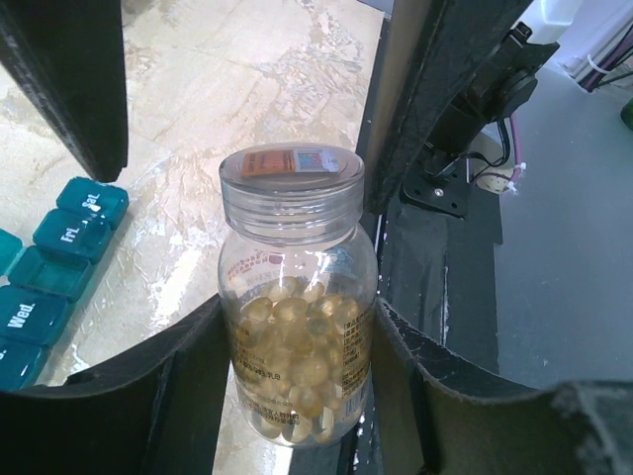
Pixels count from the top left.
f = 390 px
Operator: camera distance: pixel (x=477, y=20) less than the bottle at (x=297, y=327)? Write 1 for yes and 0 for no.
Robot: 1
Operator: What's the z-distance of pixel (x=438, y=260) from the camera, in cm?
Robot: 35 centimetres.
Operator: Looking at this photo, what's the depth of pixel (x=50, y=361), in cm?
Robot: 23 centimetres.
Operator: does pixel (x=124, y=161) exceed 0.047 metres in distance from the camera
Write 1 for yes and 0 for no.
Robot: 1
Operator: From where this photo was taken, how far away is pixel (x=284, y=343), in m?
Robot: 0.11 metres.
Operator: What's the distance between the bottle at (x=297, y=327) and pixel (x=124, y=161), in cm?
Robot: 7 centimetres.
